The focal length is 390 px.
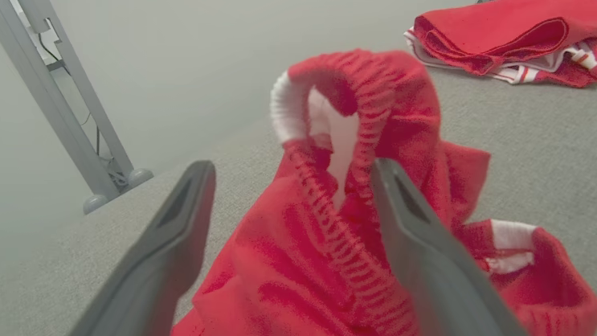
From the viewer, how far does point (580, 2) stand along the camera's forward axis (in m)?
0.39

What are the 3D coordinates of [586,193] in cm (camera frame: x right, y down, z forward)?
(18.0, 1.6, 24.1)

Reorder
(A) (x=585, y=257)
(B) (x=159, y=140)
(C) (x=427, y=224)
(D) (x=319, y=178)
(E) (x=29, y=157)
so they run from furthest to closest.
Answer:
(B) (x=159, y=140) → (E) (x=29, y=157) → (A) (x=585, y=257) → (D) (x=319, y=178) → (C) (x=427, y=224)

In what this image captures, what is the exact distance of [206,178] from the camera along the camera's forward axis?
95mm

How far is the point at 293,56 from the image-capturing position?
73.9 cm

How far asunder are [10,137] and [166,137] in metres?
0.22

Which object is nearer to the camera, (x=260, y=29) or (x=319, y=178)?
(x=319, y=178)

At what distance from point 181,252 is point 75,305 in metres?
0.22

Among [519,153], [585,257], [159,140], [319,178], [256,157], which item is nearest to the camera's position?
[319,178]

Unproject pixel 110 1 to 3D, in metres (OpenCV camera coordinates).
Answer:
(-0.265, -0.235, 0.538)

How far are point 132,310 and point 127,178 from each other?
0.64 metres

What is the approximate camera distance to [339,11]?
2.508 feet

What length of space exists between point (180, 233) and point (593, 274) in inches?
8.39

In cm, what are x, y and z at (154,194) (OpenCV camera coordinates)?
(-12.8, 2.4, 35.4)

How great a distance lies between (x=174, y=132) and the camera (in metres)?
0.67

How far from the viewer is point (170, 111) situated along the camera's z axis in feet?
2.13

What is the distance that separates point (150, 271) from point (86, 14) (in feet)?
1.89

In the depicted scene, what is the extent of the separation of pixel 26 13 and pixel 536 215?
0.60m

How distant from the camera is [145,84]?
611mm

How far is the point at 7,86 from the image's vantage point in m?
0.50

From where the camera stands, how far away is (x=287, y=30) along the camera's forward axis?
2.339ft

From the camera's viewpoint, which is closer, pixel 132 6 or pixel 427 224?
pixel 427 224

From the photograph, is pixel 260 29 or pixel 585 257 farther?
pixel 260 29
